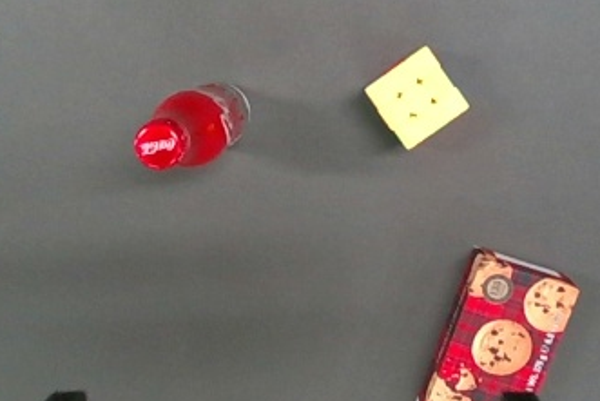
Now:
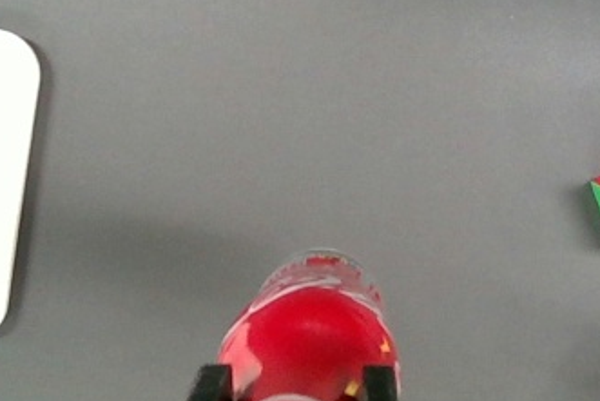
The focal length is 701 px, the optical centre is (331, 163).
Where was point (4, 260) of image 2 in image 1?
out of view
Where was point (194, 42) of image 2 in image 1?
out of view
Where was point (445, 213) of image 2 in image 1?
[241, 153]
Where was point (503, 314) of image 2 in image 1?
[324, 233]
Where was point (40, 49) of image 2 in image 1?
out of view
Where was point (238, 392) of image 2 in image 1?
on the gripper
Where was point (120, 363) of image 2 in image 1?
out of view
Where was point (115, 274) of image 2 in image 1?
out of view
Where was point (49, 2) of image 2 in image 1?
out of view
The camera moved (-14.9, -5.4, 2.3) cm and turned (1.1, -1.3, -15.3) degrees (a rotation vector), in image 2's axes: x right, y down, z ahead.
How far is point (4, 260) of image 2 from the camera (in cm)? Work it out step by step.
Same point in image 1: out of view, so can't triangulate
Depth ≈ 59.3 cm
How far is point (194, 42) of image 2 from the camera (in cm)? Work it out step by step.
Same point in image 1: out of view, so can't triangulate
Depth ≈ 56.0 cm
